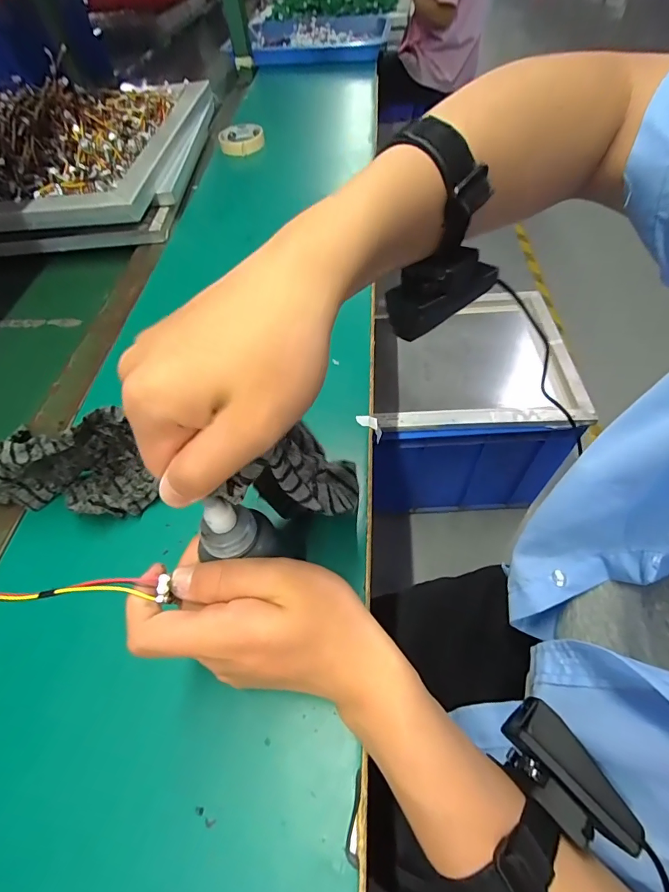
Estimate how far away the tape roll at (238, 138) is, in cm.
78.3
